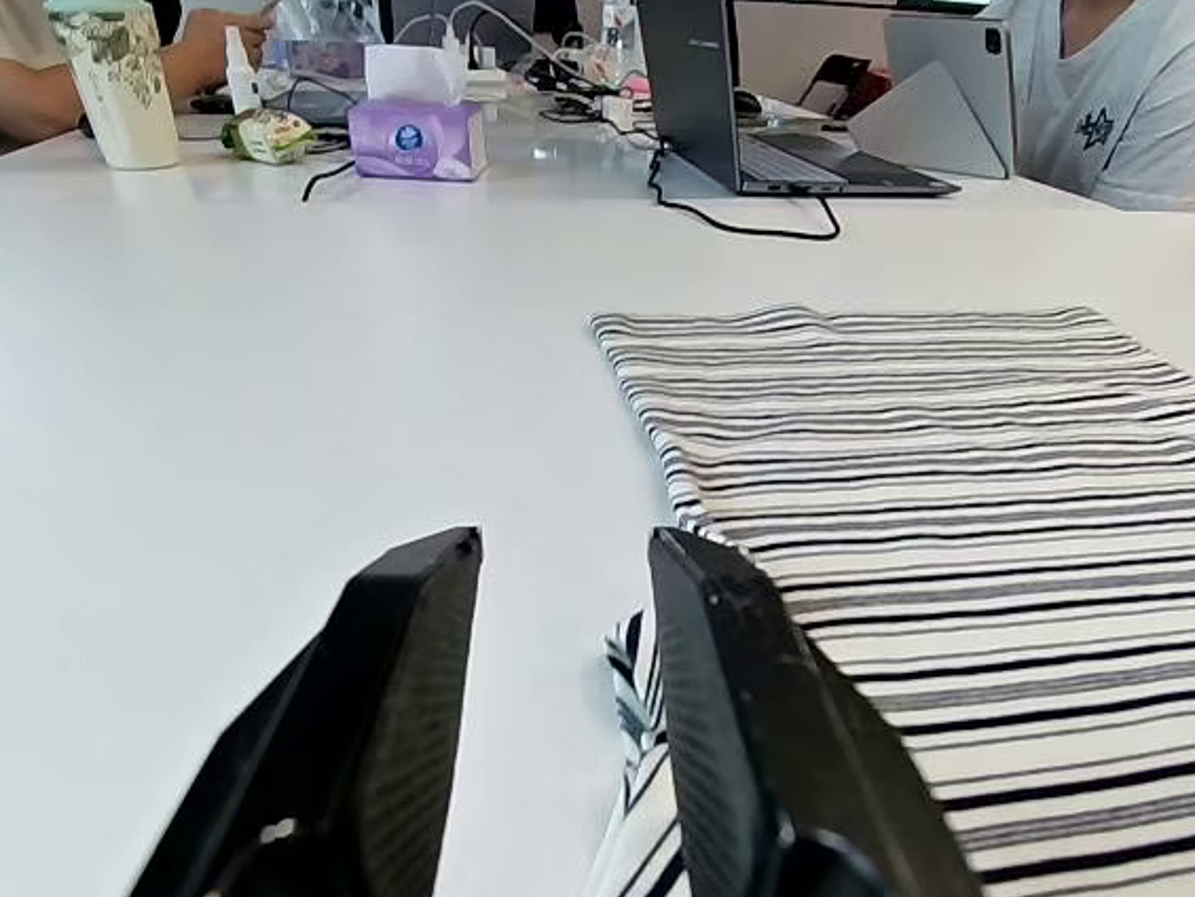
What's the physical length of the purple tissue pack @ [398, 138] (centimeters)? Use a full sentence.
Based on the photo, the length of the purple tissue pack @ [398, 138] is estimated at 12.8 cm.

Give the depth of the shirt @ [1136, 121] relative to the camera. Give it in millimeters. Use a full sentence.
Relative to the camera, the shirt @ [1136, 121] sits at a depth of 804 mm.

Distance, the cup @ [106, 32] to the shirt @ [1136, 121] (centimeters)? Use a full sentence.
The estimated distance from the shirt @ [1136, 121] to the cup @ [106, 32] is 115.3 cm.

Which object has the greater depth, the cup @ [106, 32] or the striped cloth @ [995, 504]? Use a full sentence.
Comparing the striped cloth @ [995, 504] and the cup @ [106, 32], the more distant object is the cup.

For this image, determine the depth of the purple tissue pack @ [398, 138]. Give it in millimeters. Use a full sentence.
Relative to the camera, the purple tissue pack @ [398, 138] sits at a depth of 631 mm.

